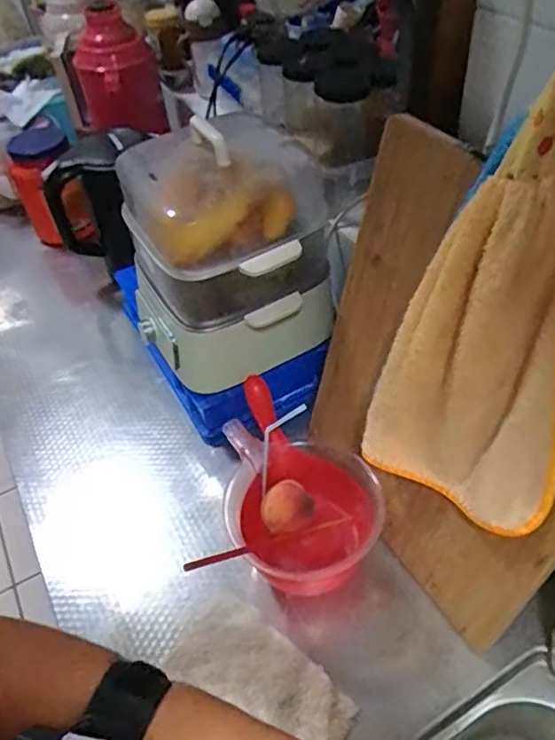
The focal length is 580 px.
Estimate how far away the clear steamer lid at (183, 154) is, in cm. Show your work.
Edge pixels: (130, 231), (316, 163)
Real span ≈ 22.4 cm
Apparent span = √((316 - 130)² + (231 - 163)²) = 198 px
Depth = focal length · real span / apparent span = 580 · 22.4 / 198 = 65.6 cm
